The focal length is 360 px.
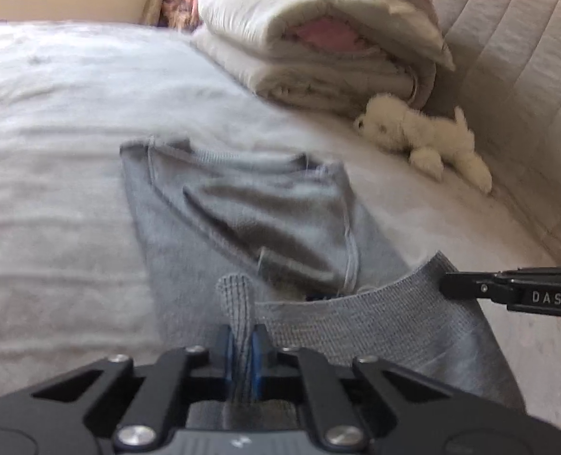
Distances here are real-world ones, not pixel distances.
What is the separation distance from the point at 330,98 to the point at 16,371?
29.71 inches

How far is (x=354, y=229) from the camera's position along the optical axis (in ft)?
1.184

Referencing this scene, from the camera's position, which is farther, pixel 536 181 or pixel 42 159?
pixel 536 181

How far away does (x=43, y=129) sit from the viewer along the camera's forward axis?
336 mm

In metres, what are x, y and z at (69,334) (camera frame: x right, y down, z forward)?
(-0.118, 0.060, 0.168)

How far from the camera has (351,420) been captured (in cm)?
6.4

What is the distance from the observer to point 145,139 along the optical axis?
0.388 meters

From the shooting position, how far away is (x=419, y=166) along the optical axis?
0.642 meters

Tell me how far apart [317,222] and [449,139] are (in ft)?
1.691

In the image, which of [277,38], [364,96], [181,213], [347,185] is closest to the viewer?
[181,213]

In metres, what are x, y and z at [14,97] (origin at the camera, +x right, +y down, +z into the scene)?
(-0.377, -0.200, 0.386)

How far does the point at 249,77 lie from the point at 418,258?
526 mm

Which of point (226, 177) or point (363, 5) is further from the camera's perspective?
point (363, 5)

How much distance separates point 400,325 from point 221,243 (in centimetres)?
14.2

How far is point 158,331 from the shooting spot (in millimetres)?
195

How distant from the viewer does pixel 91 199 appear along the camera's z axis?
0.270 m

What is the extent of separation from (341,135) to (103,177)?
465 mm

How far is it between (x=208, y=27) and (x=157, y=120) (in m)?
0.625

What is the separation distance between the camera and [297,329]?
0.179 metres

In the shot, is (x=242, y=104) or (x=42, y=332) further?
(x=242, y=104)

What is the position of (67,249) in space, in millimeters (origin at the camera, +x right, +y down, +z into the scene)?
(-149, 14, 217)

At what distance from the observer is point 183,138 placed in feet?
1.252

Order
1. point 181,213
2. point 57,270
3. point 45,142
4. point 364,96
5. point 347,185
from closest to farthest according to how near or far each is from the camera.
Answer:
point 57,270 < point 181,213 < point 45,142 < point 347,185 < point 364,96
